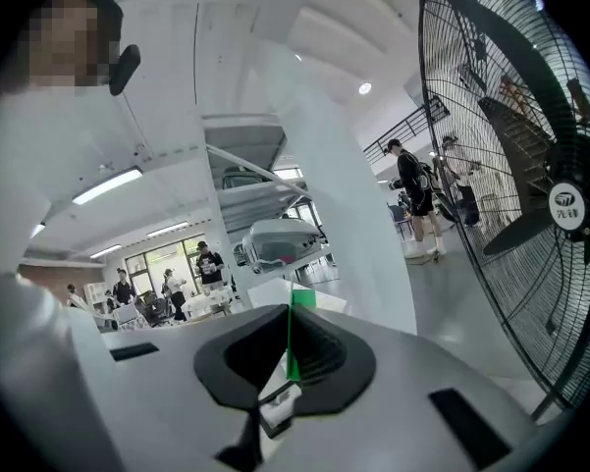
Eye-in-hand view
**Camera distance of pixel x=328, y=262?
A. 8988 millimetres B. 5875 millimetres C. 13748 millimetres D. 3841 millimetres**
D.

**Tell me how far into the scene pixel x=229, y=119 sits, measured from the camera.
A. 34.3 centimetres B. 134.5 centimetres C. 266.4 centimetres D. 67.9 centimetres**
D.

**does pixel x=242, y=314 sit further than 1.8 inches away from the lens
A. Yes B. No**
A.

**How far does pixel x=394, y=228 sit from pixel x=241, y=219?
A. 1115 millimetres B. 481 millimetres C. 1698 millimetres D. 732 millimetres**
A.

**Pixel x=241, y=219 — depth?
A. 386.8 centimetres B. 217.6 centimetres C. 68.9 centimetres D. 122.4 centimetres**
D.

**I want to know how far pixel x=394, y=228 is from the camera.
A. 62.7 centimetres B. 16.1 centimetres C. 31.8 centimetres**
A.

